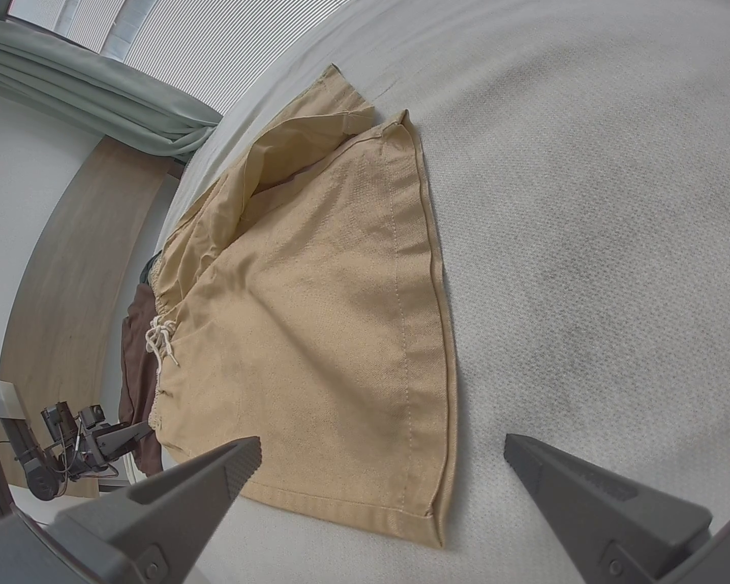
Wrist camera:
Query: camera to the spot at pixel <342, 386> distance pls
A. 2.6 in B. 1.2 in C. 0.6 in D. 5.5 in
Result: D.
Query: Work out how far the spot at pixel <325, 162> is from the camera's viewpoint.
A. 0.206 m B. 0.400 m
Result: A.
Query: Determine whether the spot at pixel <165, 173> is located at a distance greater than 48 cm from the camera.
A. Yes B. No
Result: A.
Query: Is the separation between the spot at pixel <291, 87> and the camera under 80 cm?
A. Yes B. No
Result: A.
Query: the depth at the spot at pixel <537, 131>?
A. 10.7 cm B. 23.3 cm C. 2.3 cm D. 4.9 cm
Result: A.
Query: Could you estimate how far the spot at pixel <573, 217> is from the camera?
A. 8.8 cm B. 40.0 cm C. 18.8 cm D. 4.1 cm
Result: A.
